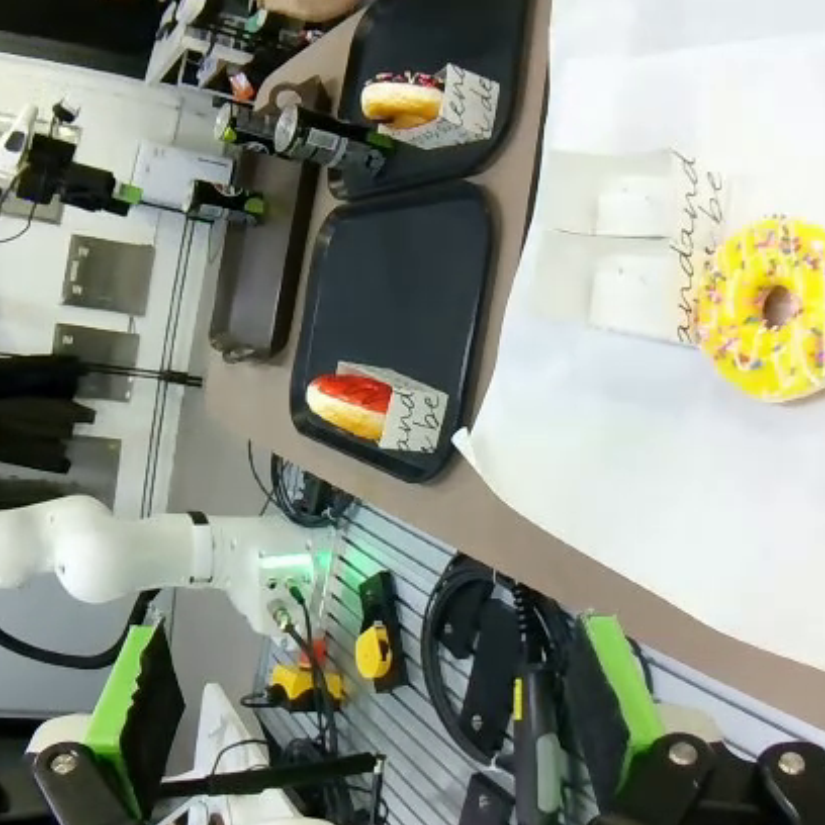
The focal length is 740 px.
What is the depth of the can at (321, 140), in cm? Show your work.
Physical span ≈ 11.0 cm
Endpoints: (277, 127), (386, 161)
Apparent span = √((386 − 277)² + (161 − 127)²) = 114 px
Depth = focal length × physical span / apparent span = 740 × 11.0 / 114 = 71.4 cm
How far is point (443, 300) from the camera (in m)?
0.586
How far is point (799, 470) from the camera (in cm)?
29.9
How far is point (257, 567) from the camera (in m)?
1.010
